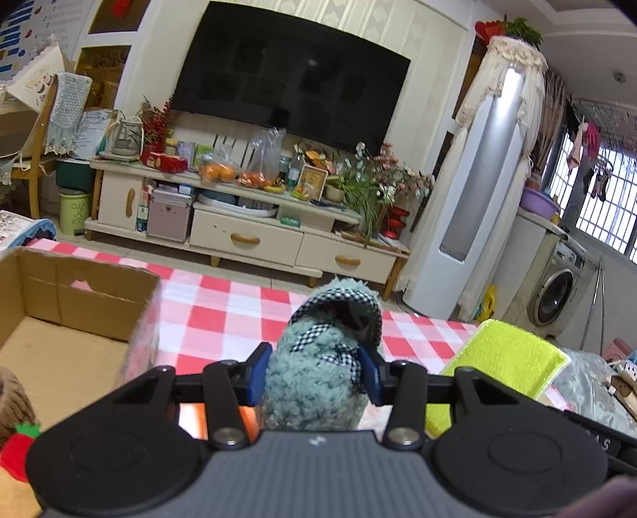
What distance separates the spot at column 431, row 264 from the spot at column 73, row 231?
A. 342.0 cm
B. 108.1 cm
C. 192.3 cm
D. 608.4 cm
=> C
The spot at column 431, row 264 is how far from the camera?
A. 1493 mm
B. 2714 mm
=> A
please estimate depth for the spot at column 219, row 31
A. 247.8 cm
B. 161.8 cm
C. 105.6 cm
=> C
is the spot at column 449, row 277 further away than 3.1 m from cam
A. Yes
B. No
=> B
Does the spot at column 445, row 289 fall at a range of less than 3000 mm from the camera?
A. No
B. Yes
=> B
